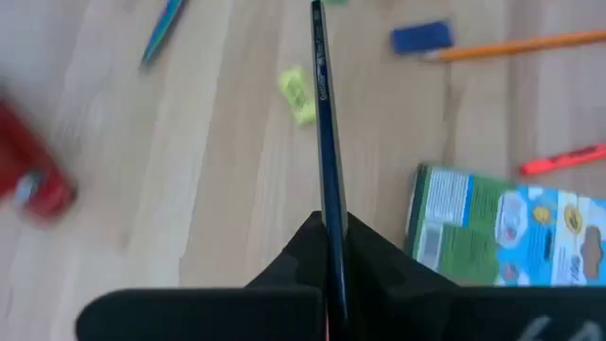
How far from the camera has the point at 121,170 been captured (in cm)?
25.1

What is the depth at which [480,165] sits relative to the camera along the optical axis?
0.230 metres

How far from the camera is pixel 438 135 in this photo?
236mm

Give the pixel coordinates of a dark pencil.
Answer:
(325, 142)

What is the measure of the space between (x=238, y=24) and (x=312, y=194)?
164 millimetres

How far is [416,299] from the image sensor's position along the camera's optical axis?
0.046 m

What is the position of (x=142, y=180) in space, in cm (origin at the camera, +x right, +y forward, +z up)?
(-13.2, 24.8, -0.5)

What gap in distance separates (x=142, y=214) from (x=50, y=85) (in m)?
0.150

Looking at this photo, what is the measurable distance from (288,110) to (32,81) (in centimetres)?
23.4

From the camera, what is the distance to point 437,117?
0.783 ft

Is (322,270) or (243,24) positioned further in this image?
(243,24)

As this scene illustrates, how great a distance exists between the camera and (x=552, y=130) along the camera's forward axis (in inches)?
9.06

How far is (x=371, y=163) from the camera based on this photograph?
236 mm

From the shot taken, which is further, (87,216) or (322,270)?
(87,216)

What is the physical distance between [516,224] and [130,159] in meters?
0.288

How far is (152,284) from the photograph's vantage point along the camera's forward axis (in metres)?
0.232

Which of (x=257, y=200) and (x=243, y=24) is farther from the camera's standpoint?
(x=243, y=24)

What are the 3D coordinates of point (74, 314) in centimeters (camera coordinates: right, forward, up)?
(-17.7, 23.2, -10.7)
